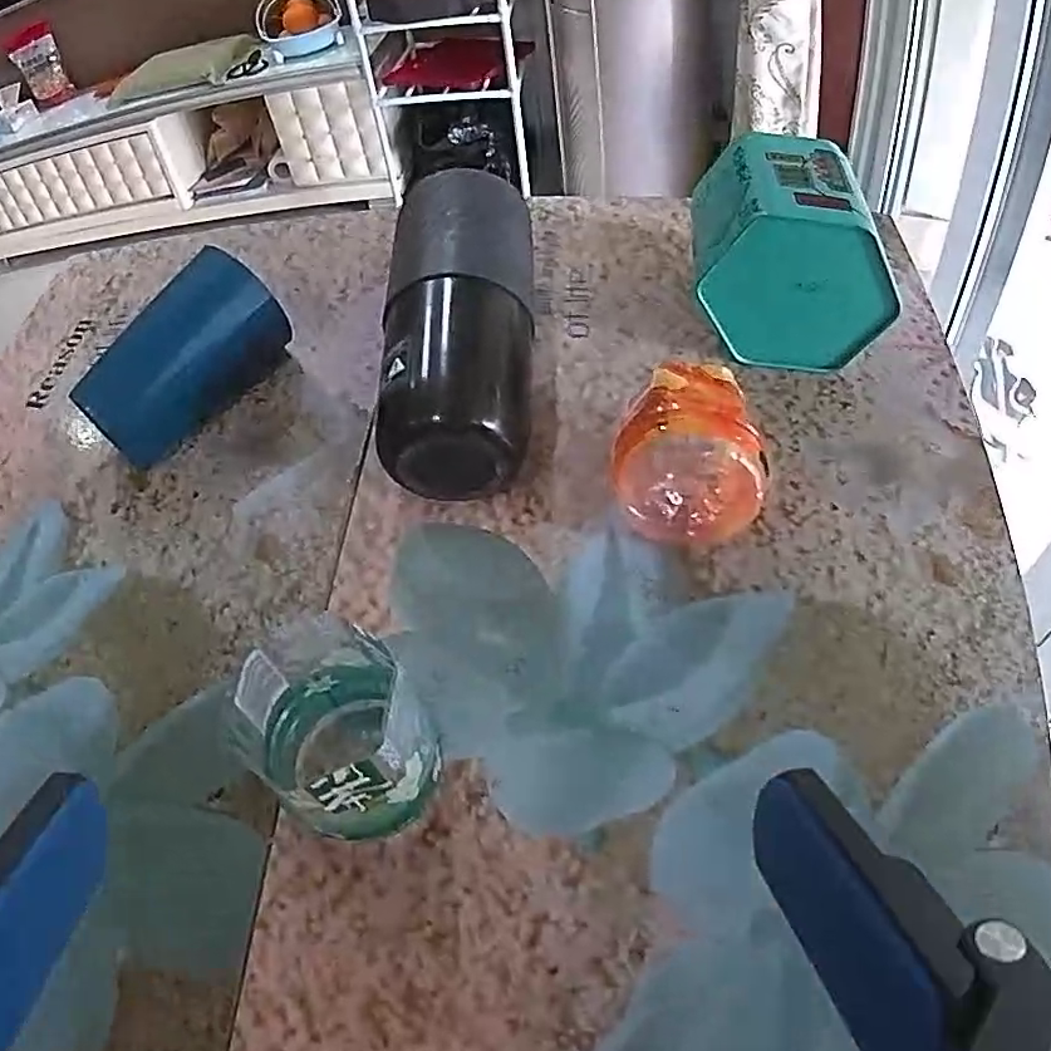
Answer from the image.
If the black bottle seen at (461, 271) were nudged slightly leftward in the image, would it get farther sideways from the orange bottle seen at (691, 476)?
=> yes
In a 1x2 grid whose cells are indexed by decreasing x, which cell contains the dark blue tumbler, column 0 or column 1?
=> column 1
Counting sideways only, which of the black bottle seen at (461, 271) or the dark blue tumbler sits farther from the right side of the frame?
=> the dark blue tumbler
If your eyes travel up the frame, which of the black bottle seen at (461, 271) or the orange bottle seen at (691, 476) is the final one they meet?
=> the black bottle
